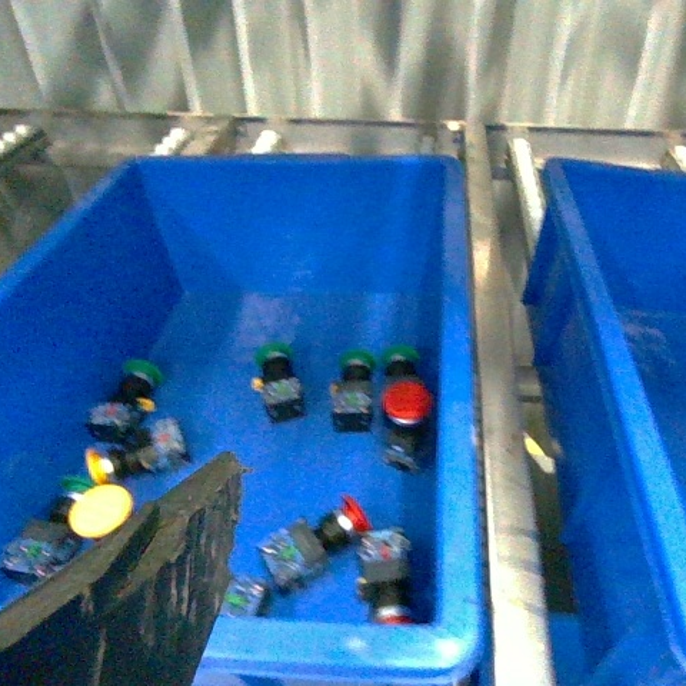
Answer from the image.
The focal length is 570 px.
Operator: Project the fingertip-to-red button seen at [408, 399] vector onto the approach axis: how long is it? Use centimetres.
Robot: About 33.6 cm
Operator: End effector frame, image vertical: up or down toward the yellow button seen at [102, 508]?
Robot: Down
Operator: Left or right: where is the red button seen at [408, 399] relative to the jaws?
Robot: Left
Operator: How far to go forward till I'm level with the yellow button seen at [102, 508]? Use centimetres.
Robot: About 22.3 cm
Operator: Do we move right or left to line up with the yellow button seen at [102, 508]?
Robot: Left
